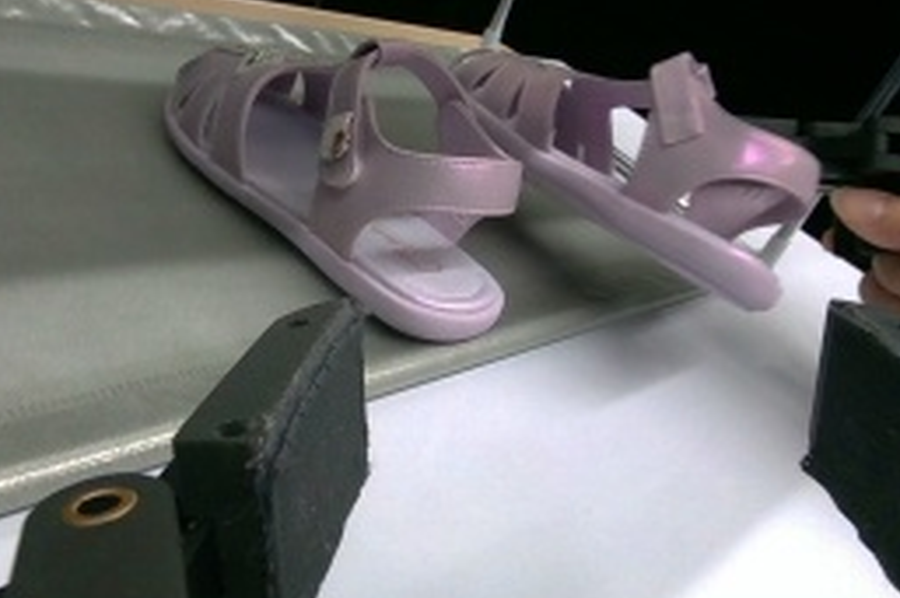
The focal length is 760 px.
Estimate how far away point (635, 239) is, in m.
0.274
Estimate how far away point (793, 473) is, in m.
0.292
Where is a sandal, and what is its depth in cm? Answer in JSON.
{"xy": [372, 204], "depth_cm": 23.5}
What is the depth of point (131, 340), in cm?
20.4
